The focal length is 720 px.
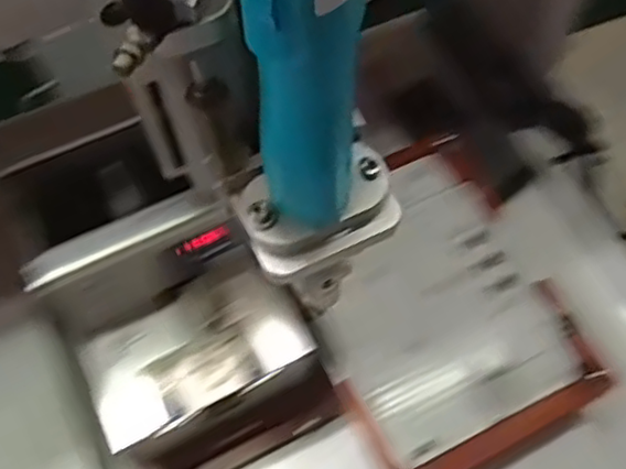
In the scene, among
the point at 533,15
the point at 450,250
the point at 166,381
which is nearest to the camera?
the point at 166,381

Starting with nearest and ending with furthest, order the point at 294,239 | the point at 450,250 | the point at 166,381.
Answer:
the point at 294,239, the point at 166,381, the point at 450,250

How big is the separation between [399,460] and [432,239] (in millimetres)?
149

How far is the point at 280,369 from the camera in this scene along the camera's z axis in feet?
1.470

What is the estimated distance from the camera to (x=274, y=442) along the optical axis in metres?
0.515

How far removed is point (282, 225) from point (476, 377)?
8.92 inches

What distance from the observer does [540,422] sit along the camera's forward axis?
449 millimetres

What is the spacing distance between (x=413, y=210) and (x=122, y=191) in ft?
0.644

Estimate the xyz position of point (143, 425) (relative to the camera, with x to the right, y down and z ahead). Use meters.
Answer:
(-0.098, 0.112, 0.434)

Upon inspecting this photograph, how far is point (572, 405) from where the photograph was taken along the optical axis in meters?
0.449

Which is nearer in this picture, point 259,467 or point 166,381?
point 166,381

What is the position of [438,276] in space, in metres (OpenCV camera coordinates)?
(0.086, 0.028, 0.489)

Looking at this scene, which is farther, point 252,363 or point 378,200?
point 252,363

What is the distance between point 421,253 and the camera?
49.5cm

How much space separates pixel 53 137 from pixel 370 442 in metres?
0.271

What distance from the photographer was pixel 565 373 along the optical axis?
451 mm

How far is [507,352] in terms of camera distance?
462 millimetres

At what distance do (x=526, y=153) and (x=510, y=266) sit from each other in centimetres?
15.1

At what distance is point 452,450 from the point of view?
1.448ft

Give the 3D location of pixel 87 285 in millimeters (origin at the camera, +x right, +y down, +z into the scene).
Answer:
(-130, 29, 429)

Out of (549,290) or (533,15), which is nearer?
(549,290)

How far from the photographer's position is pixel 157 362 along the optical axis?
1.485ft
